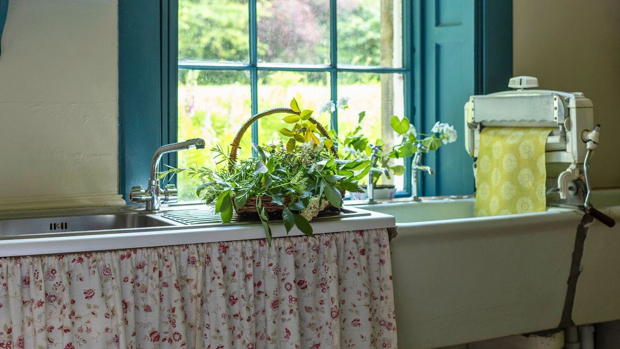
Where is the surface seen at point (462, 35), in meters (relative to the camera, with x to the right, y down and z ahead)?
(0.64, -0.59, 2.82)

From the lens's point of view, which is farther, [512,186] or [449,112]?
[449,112]

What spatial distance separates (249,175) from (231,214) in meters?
0.13

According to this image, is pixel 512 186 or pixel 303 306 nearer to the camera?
pixel 303 306

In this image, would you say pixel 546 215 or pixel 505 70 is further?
pixel 505 70

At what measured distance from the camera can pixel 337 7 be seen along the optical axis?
110 inches

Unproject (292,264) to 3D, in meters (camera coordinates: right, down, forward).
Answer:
(-0.05, 0.24, 1.76)

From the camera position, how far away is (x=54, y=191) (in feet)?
6.99

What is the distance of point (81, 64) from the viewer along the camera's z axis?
7.04 feet

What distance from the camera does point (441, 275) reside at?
203 centimetres

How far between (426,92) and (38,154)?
163 cm

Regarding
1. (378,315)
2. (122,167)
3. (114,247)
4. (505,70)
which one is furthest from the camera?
(505,70)

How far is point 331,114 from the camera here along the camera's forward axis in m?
2.75

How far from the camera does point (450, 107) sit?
113 inches

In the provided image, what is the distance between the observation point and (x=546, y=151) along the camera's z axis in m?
2.41

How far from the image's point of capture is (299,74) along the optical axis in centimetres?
271

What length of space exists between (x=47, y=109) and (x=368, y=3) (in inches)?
55.5

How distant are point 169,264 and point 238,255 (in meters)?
0.18

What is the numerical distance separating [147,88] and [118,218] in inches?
18.2

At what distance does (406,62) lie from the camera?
2.96 m

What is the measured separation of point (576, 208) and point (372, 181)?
0.73 m

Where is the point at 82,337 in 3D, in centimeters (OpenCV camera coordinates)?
(-52, 37, 154)

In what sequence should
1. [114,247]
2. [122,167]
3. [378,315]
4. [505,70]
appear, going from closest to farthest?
1. [114,247]
2. [378,315]
3. [122,167]
4. [505,70]
